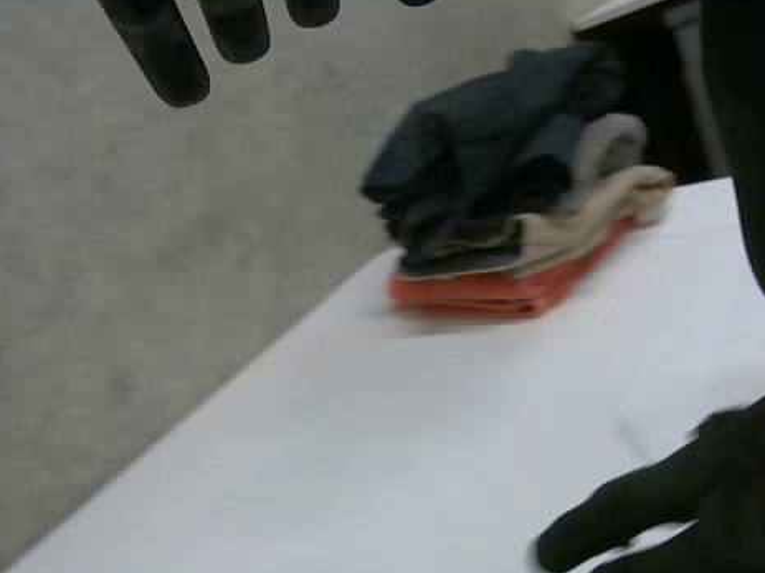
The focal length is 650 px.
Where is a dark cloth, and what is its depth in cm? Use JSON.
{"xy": [484, 151], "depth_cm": 50.1}
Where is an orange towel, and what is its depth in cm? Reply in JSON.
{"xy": [476, 294], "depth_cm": 59.4}
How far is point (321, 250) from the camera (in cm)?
89.4
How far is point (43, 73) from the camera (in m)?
0.634
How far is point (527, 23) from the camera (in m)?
1.484
